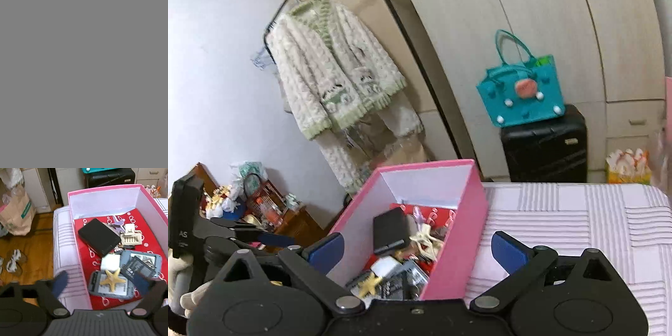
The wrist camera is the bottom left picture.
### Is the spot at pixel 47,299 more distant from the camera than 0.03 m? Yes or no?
Yes

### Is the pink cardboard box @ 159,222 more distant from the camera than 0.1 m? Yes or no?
Yes

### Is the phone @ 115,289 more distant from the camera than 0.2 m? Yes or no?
Yes

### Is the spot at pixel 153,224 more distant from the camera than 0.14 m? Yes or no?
Yes

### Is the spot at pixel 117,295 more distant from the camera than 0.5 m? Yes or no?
No

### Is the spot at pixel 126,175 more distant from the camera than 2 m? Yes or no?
No

